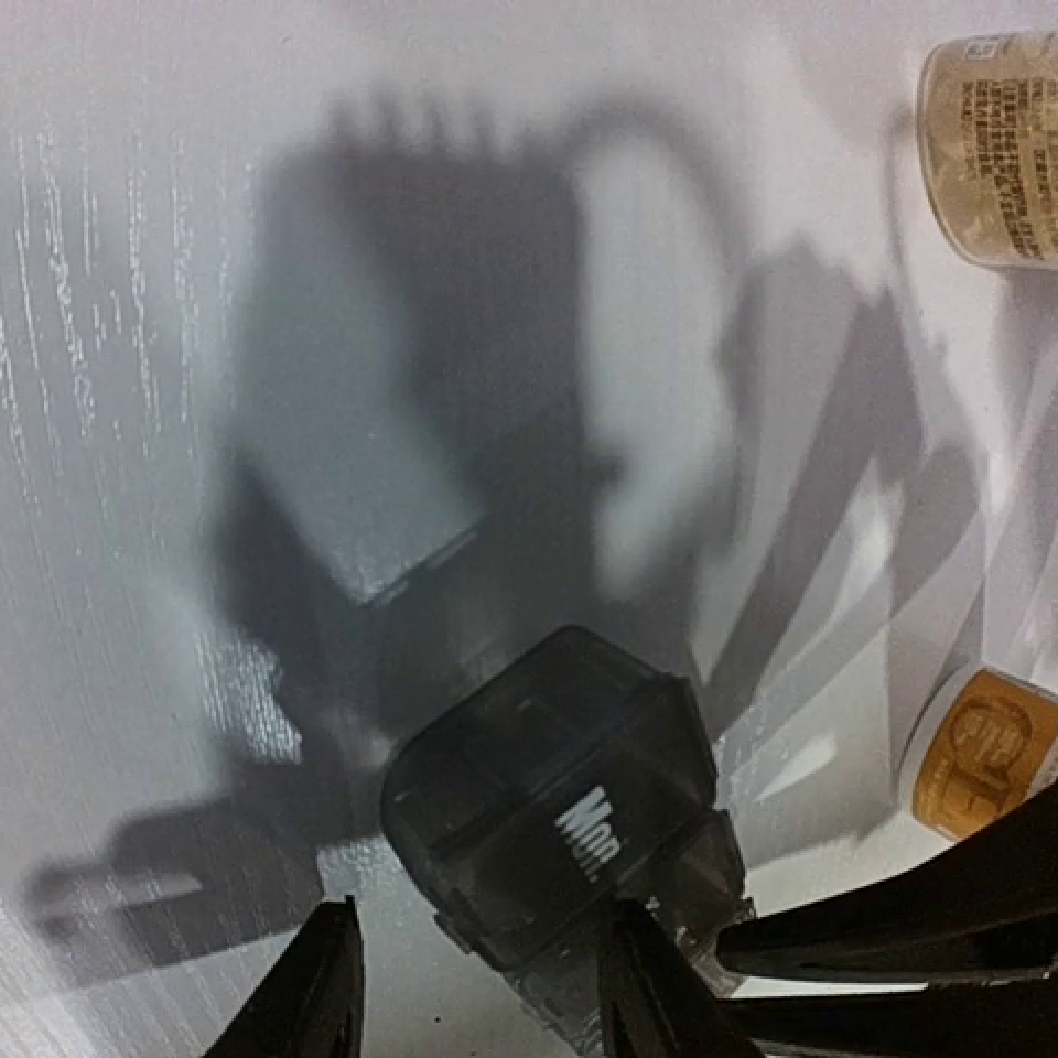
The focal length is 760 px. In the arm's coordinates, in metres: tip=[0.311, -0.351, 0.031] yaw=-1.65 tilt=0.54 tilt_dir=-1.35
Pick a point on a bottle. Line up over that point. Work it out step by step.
Bottle: pixel (1045, 131)
Where the gripper would land: (470, 932)
Error right in the picture ≈ 0.099 m
Error up in the picture ≈ 0.117 m
Picture right, in the arm's axes = (cos(yaw), sin(yaw)) = (cos(-1.65), sin(-1.65)) = (-0.079, -0.997)
Picture up, in the arm's axes = (-sin(yaw), cos(yaw)) = (0.997, -0.079)
Move = error right × picture right + error up × picture up = 0.099 × (-0.079, -0.997) + 0.117 × (0.997, -0.079) = (0.109, -0.108) m
Goal = tip + move = (0.311, -0.351) + (0.109, -0.108) = (0.420, -0.459) m
Distance to move = √(0.109² + (-0.108)²) = 0.153 m
Lined up before the move (within 0.02 m)? 0.153 ≥ 0.02, so no
